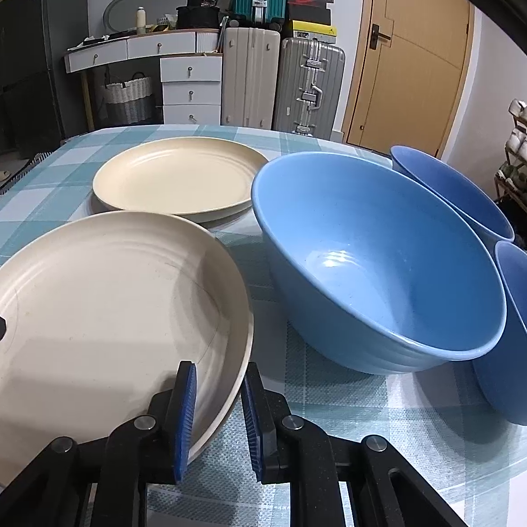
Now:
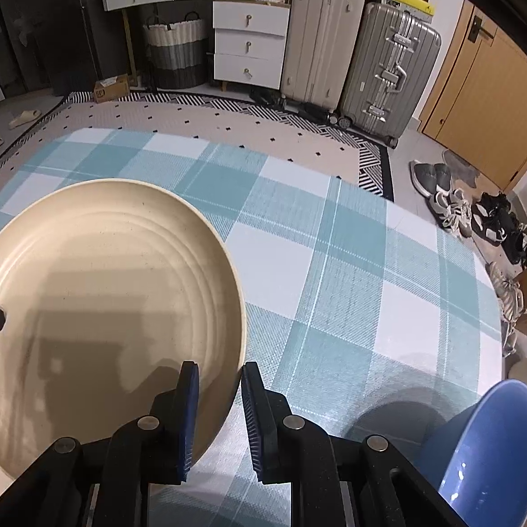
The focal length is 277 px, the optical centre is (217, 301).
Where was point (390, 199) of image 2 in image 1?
hidden
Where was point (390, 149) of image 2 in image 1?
hidden
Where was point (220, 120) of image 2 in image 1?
hidden
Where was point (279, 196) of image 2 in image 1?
[254, 137]
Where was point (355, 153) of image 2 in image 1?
hidden
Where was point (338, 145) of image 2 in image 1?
hidden
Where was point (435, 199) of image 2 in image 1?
hidden
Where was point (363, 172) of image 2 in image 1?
hidden
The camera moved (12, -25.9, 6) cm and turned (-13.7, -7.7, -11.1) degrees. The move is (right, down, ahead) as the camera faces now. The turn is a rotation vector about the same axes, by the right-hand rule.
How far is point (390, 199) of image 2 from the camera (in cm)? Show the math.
Match in image 1: hidden, so can't triangulate
Depth: about 97.2 cm
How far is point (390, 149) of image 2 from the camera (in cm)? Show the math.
Match in image 1: hidden, so can't triangulate
Depth: about 114.4 cm
